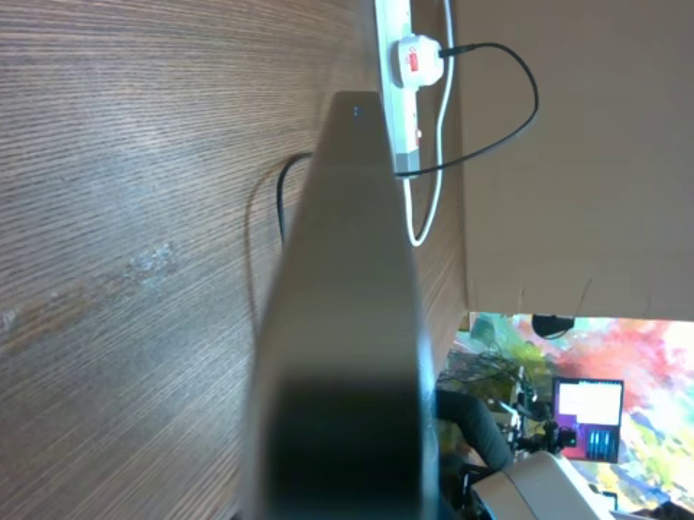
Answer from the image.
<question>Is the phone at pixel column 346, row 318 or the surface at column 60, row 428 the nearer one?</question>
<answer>The phone at pixel column 346, row 318</answer>
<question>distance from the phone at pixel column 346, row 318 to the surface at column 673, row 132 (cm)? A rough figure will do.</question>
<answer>87 cm</answer>
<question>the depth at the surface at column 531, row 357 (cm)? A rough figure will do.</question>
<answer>238 cm</answer>
